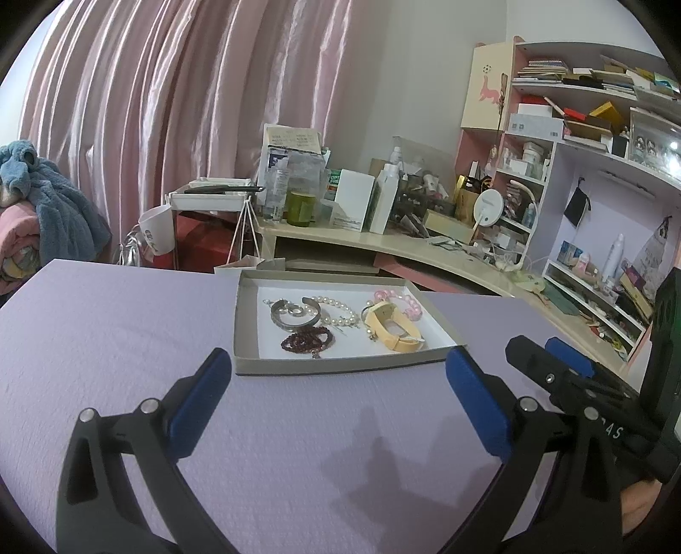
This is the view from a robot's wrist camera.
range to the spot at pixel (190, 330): 27.6 cm.
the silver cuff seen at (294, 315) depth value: 35.2 cm.
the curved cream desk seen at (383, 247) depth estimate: 77.3 cm.
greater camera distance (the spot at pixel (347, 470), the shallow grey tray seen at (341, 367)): The shallow grey tray seen at (341, 367).
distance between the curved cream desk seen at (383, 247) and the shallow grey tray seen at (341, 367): 55.4 cm.
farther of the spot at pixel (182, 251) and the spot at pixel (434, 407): The spot at pixel (182, 251).
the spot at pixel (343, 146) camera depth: 102.4 cm.
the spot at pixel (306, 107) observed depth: 89.0 cm.
